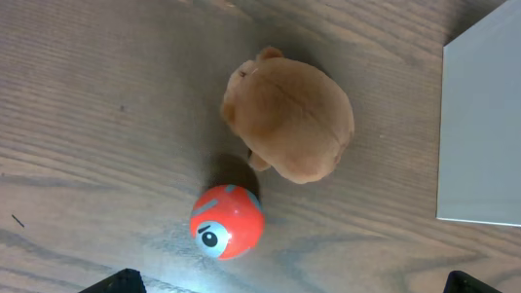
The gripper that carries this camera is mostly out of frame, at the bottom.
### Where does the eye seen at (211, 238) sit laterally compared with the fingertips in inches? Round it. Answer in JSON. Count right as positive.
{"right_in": -2}

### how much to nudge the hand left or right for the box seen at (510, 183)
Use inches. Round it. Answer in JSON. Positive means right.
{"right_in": 7}

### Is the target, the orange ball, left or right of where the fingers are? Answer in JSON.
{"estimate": "left"}

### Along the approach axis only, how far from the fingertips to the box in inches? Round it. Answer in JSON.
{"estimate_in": 5}

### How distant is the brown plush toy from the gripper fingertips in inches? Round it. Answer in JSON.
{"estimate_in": 6}

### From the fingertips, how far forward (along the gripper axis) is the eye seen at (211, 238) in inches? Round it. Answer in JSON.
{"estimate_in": 4}

